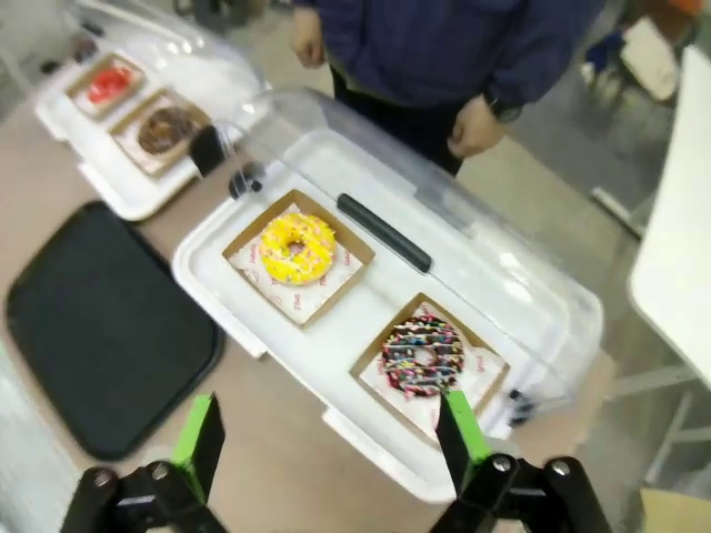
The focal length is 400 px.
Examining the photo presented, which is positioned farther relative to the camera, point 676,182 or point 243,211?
point 676,182

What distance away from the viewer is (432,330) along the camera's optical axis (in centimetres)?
43.7

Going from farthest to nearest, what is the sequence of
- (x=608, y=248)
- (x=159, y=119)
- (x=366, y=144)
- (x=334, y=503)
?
1. (x=608, y=248)
2. (x=159, y=119)
3. (x=334, y=503)
4. (x=366, y=144)

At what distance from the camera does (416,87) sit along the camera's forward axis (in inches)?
23.24

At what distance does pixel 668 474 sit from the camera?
1077 mm

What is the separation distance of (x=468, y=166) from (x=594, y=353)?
4.598 ft

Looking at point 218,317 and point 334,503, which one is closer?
point 334,503

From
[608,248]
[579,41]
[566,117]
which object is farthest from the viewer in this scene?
[566,117]

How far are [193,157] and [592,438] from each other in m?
1.462

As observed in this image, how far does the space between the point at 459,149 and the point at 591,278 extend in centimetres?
107.2

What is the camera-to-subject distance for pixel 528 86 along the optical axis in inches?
20.56

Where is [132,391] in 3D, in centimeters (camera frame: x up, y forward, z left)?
(-14.7, 43.7, 28.1)

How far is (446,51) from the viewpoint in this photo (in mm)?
509

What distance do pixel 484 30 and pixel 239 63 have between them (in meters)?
0.332

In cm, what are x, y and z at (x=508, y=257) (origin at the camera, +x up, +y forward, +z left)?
(1.5, 32.3, -12.9)

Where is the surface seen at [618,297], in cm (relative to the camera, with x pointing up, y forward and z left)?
(-9.1, 138.1, -106.1)

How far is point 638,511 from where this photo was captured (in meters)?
1.056

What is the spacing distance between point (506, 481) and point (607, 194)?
1.893 meters

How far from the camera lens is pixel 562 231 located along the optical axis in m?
1.489

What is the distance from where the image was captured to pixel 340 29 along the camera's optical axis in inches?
22.19

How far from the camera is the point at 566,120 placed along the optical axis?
1.729 metres

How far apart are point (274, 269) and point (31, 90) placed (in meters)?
0.788

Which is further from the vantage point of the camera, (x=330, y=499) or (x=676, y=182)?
(x=676, y=182)
